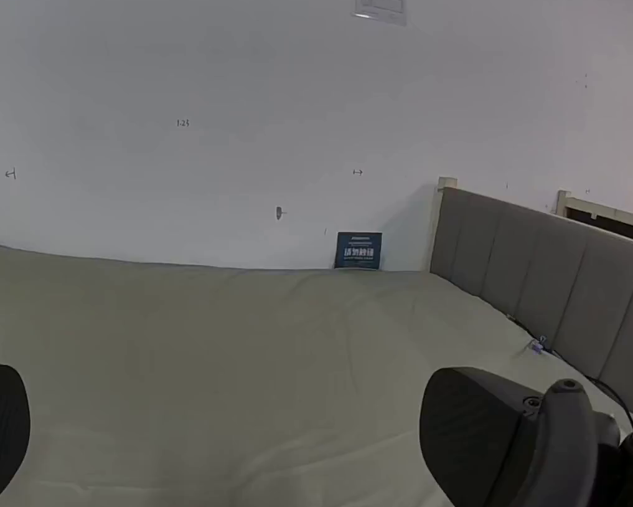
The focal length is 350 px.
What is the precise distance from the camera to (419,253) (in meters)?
1.395

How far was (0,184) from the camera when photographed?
2.883ft

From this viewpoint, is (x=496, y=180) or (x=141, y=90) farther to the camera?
(x=496, y=180)

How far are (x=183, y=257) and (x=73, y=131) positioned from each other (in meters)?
0.579

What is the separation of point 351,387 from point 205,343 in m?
0.301

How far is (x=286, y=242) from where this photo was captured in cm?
123.2

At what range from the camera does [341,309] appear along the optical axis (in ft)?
3.033

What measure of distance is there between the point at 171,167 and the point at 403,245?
0.899 meters

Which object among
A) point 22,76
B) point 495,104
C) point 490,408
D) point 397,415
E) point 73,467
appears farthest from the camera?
point 495,104

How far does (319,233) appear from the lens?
1.255 m

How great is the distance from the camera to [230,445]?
0.452 meters

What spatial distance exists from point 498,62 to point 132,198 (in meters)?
1.551

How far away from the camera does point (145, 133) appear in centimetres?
98.6

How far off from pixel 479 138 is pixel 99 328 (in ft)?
4.784

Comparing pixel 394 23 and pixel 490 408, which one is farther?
pixel 394 23

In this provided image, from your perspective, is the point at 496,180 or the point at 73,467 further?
the point at 496,180

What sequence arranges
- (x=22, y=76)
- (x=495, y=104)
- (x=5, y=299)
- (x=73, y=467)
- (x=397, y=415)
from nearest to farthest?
(x=73, y=467) → (x=397, y=415) → (x=5, y=299) → (x=22, y=76) → (x=495, y=104)

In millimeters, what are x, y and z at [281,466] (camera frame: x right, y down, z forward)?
(-31, 291, 433)

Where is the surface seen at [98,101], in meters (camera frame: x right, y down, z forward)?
(-0.688, -0.481, 0.906)

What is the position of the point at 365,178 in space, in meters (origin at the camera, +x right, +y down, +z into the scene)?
(0.177, -0.259, 1.239)

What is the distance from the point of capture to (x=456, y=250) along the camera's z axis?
114.5cm

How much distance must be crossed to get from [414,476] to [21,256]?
3.962 ft

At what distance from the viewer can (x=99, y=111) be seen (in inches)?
36.11
